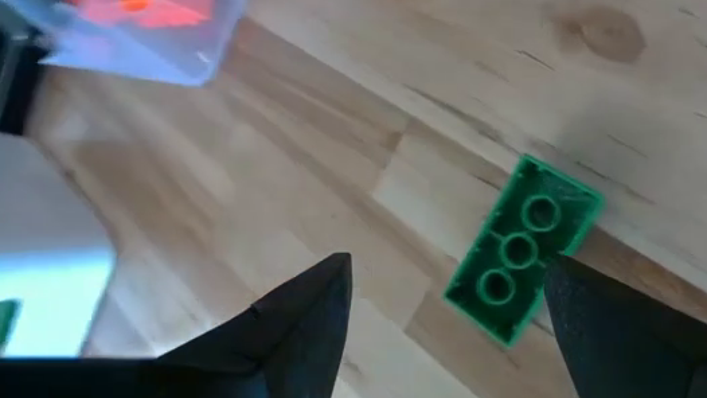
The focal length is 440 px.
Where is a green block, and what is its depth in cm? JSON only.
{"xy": [546, 209], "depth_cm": 15.6}
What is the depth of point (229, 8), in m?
0.254
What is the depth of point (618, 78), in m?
0.162
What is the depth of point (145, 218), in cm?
29.9
